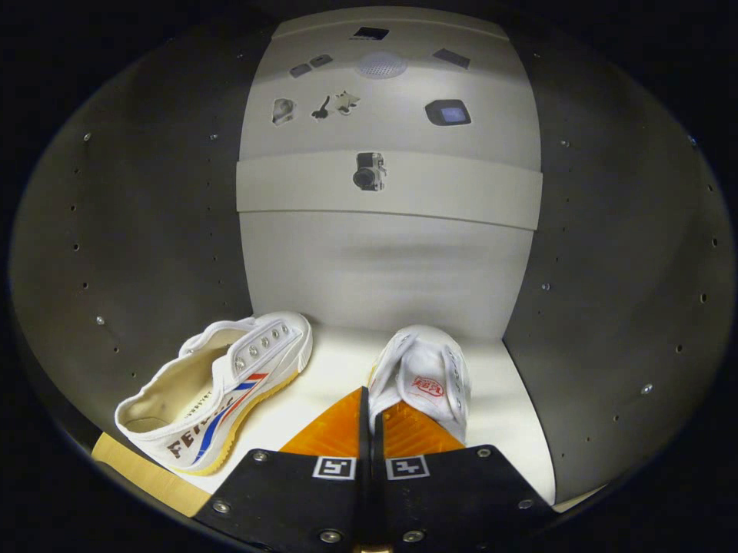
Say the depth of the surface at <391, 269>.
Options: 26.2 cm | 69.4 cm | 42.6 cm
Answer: 26.2 cm
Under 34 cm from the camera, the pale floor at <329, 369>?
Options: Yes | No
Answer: Yes
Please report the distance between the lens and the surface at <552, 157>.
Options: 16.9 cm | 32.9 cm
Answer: 16.9 cm
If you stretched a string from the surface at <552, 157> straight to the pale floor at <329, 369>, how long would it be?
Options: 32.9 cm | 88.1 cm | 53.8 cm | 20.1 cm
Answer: 32.9 cm
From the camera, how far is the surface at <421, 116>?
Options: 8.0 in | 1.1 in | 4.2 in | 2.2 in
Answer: 8.0 in
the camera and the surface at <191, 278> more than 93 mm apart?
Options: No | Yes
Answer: Yes
